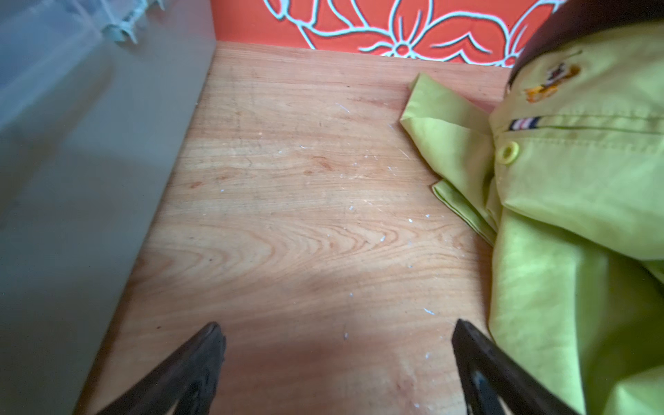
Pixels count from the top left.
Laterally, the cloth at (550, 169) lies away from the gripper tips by 13.1 cm right.
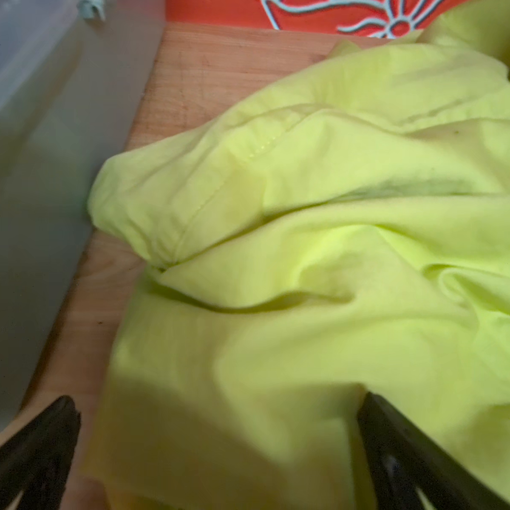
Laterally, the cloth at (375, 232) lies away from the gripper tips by 5.8 cm right.
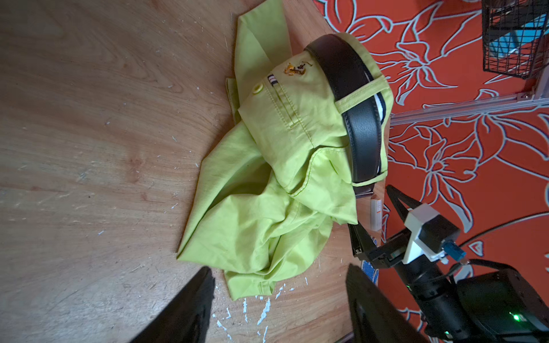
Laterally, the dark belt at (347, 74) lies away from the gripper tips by 7.9 cm right.
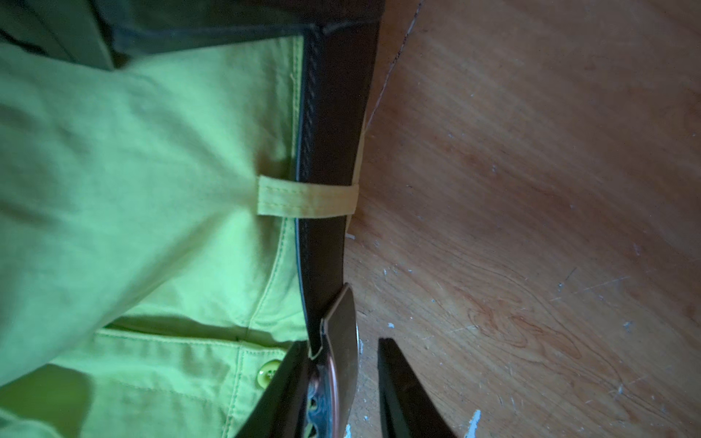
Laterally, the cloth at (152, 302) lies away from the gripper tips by 8.9 cm left.
